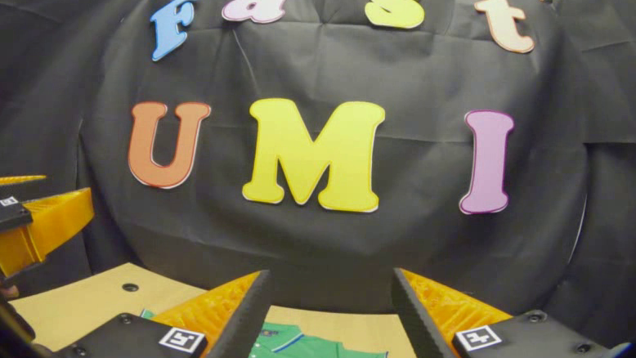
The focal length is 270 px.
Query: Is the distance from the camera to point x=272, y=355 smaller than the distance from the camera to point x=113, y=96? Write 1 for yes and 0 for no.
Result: 1
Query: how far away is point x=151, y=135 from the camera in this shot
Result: 666 millimeters
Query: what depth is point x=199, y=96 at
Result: 662 millimeters
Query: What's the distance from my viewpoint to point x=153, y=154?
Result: 669 millimeters
